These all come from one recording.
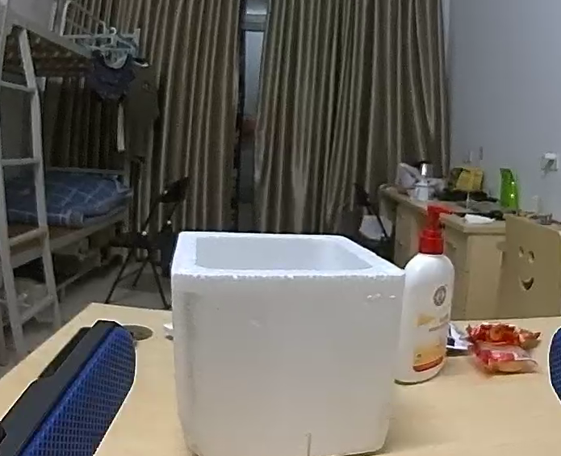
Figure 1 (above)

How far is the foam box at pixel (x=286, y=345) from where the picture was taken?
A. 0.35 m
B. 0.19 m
A. 0.35 m
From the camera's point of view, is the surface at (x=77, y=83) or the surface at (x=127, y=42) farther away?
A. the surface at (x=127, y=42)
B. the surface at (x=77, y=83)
B. the surface at (x=77, y=83)
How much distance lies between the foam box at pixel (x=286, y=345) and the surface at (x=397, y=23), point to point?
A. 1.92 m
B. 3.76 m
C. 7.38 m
B. 3.76 m
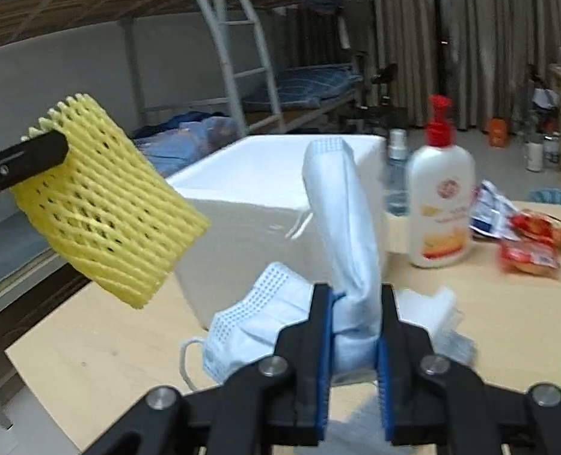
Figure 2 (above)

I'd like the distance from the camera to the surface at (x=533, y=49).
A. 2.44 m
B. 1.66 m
A. 2.44 m
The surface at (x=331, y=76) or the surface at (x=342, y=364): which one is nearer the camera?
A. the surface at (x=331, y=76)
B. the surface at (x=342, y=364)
B. the surface at (x=342, y=364)
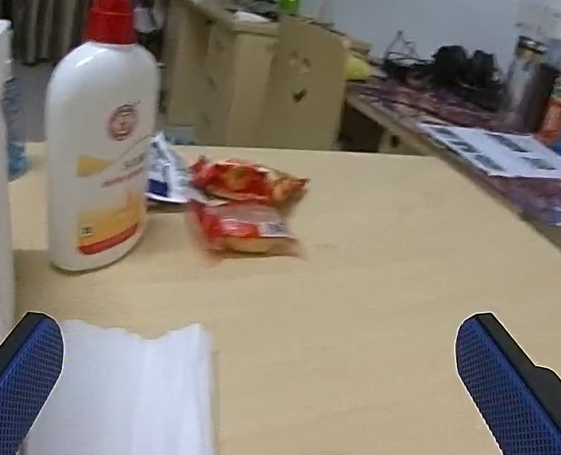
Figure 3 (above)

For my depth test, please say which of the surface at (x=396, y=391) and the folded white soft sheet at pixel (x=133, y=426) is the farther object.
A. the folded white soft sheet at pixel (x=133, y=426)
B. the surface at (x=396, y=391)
B. the surface at (x=396, y=391)
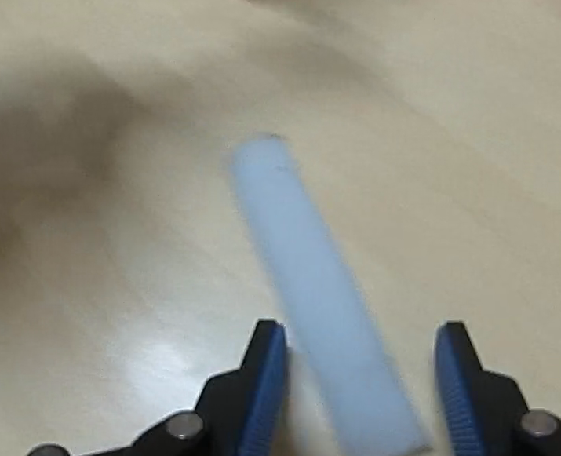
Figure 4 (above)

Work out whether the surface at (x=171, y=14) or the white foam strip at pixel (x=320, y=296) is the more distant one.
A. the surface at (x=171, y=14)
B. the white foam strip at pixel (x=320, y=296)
A. the surface at (x=171, y=14)
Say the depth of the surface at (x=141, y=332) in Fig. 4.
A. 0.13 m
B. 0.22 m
A. 0.13 m
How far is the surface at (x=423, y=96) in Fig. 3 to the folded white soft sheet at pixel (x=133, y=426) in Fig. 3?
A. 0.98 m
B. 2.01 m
A. 0.98 m
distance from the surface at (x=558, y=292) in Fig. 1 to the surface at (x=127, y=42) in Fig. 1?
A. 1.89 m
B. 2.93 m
B. 2.93 m
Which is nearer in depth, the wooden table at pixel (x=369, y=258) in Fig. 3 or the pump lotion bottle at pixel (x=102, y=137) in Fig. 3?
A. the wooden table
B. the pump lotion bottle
B. the pump lotion bottle
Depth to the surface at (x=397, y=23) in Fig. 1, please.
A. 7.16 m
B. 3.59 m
B. 3.59 m
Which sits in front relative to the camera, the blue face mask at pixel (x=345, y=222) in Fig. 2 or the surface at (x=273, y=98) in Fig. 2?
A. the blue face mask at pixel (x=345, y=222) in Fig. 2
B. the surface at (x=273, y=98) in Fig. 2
A. the blue face mask at pixel (x=345, y=222) in Fig. 2
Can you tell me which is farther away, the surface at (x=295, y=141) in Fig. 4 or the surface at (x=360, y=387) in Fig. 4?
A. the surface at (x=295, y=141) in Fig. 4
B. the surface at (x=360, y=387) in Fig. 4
A. the surface at (x=295, y=141) in Fig. 4
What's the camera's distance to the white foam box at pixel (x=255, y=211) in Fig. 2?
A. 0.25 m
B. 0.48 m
A. 0.25 m
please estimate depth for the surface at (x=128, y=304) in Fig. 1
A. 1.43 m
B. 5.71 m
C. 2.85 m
C. 2.85 m
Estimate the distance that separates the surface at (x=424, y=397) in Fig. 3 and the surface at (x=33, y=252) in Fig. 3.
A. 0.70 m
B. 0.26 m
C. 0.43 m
B. 0.26 m
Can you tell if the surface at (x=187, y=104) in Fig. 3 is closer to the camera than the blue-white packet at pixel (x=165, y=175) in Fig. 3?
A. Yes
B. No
B. No
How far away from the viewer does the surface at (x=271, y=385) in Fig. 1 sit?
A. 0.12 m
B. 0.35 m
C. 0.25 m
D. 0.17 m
B. 0.35 m
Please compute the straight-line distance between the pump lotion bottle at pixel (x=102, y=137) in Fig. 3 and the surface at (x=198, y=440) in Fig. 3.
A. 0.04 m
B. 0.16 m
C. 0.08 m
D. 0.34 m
B. 0.16 m
